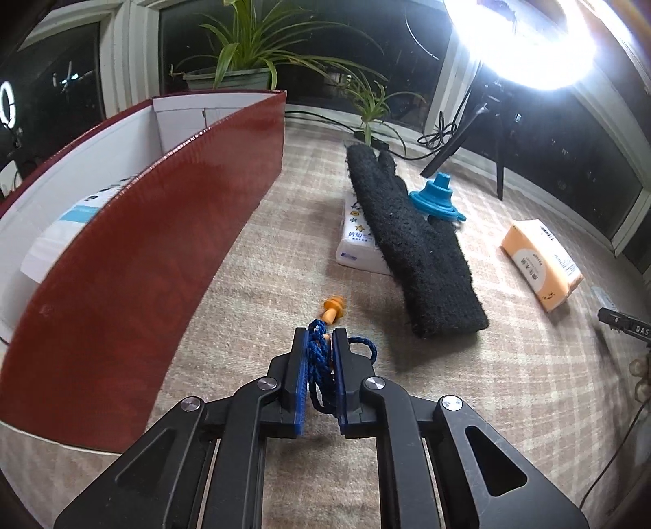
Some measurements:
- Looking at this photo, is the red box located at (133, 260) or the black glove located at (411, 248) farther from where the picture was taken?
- The black glove sits farther back.
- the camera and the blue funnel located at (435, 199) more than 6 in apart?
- yes
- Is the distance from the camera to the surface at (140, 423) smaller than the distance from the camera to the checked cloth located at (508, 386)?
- yes
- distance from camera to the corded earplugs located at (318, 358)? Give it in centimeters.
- 10.4 cm from the camera.
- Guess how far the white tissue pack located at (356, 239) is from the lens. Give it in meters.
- Depth: 0.174 m.
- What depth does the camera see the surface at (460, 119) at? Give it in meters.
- Looks like 0.337 m.
